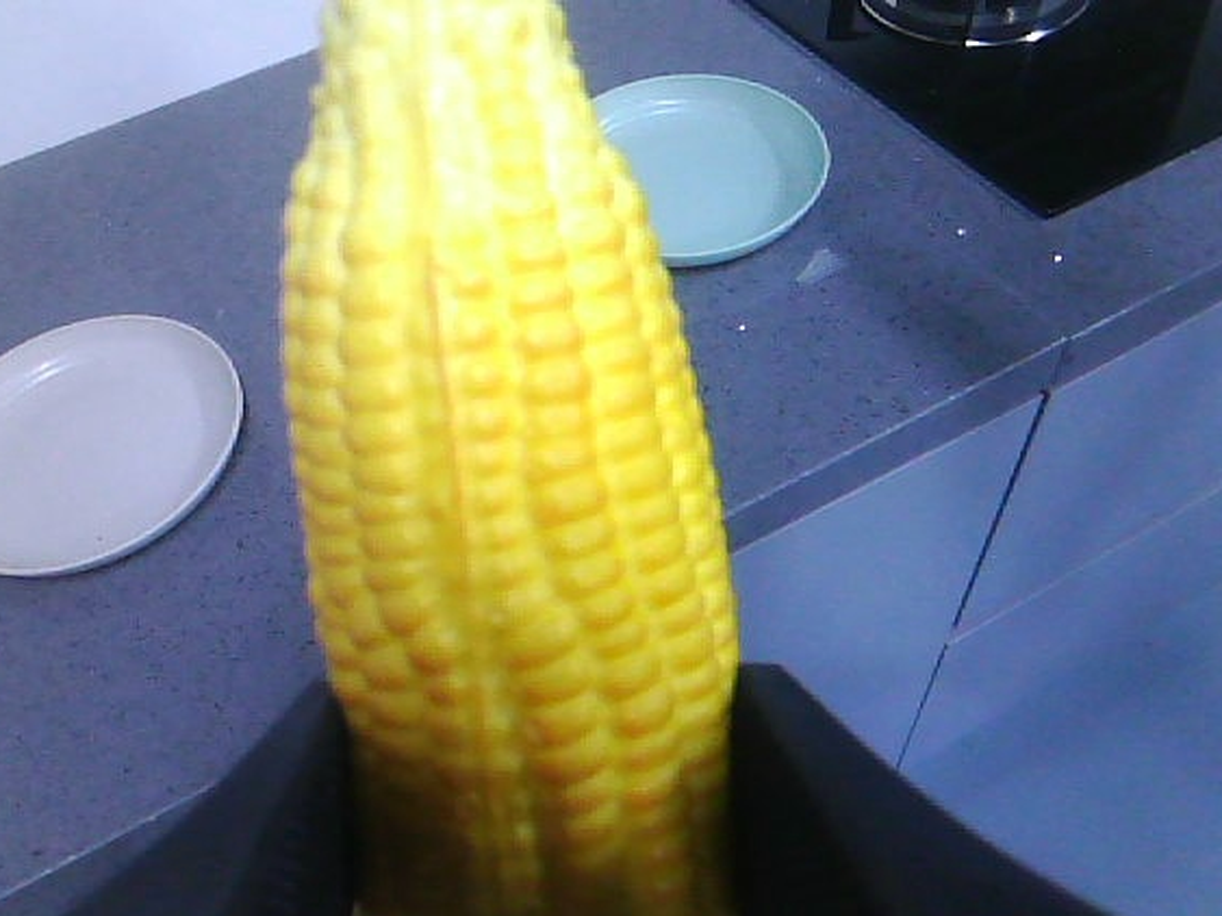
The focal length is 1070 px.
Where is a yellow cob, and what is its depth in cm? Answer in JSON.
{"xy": [508, 500], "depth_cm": 9.4}
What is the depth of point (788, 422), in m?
0.62
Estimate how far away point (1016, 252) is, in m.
0.69
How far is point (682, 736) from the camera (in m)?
0.10
